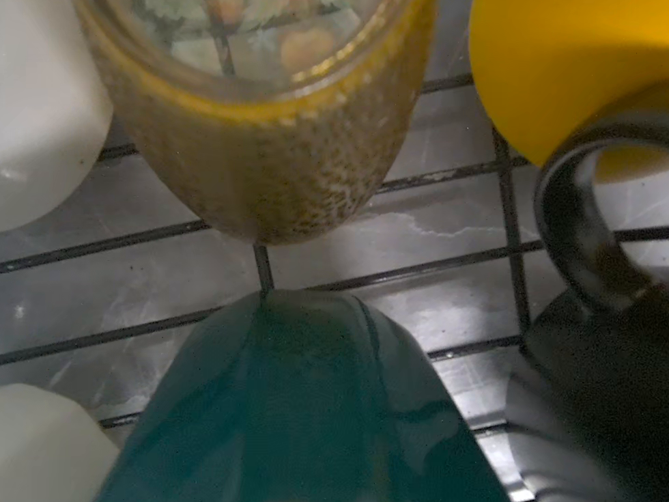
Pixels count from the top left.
[request] Going by depth from the camera, is the spot at pixel x=657, y=37 the nearer one relative to the spot at pixel x=465, y=413?
[reply] Yes.
[request] What's the distance from my viewpoint to the spot at pixel x=501, y=121?
[reply] Around 135 mm.
[request] the depth at the spot at pixel x=589, y=471?
[reply] Around 107 mm.
[request] How far back from the lens is the spot at pixel x=10, y=333?
[reply] Around 154 mm.
[request] Q: distance between the spot at pixel x=265, y=4 and the spot at pixel x=657, y=37?
[reply] Around 66 mm.
[request] The spot at pixel x=265, y=4 or the spot at pixel x=652, y=487: which one is farther away from the camera?
[reply] The spot at pixel x=652, y=487.
[request] What is the distance between the spot at pixel x=465, y=413 and the spot at pixel x=652, y=487, measured point to point?
[reply] Around 81 mm.
